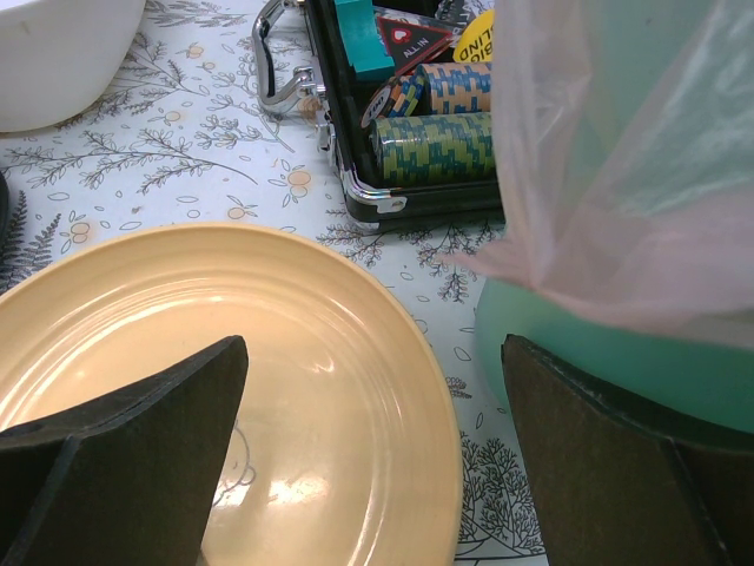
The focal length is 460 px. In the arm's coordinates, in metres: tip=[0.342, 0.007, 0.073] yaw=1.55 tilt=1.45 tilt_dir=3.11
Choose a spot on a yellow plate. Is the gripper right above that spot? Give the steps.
Yellow plate: pixel (342, 472)
Where the gripper would land: (362, 403)
Offset right in the image ≈ -0.007 m
Offset up in the image ≈ -0.027 m
Image right, in the arm's axes = (cos(yaw), sin(yaw)) = (cos(1.55), sin(1.55)) = (0.021, 1.000)
Image up, in the arm's axes = (-sin(yaw), cos(yaw)) = (-1.000, 0.021)
Move = offset right * image right + offset up * image up = -0.007 * (0.021, 1.000) + (-0.027) * (-1.000, 0.021) = (0.027, -0.008) m
New position = tip + move = (0.342, 0.007) + (0.027, -0.008) = (0.369, -0.001) m
Distance to move = sqrt(0.027^2 + (-0.008)^2) = 0.028 m
Lined up (within 0.02 m)? 0.028 >= 0.02, so no
